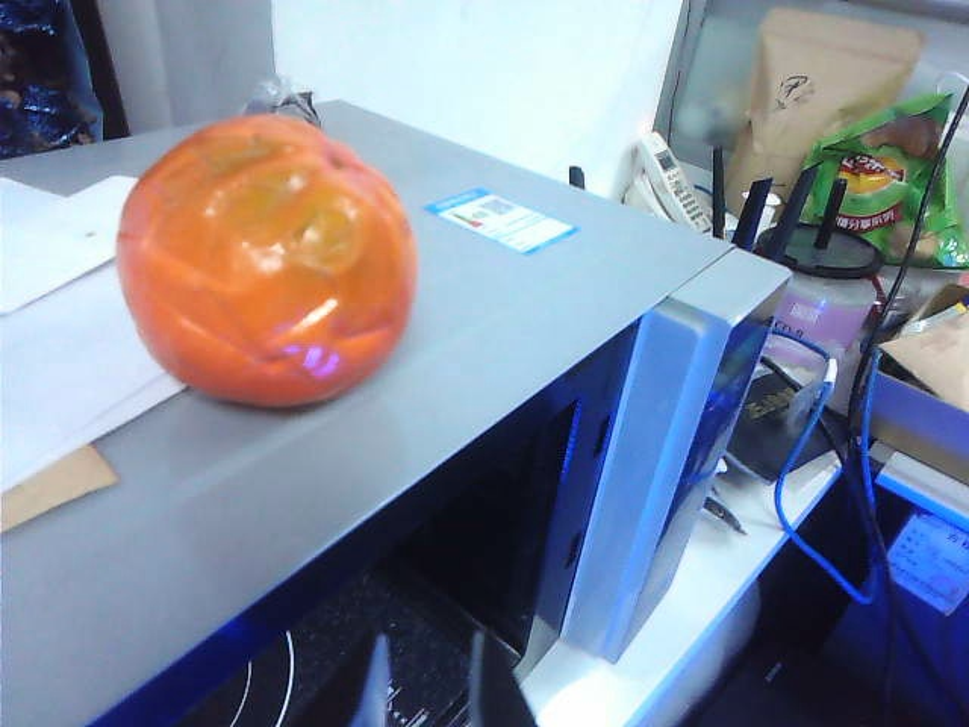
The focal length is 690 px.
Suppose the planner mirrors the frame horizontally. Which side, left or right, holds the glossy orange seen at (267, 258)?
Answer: right
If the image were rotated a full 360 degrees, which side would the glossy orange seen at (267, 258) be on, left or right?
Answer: left
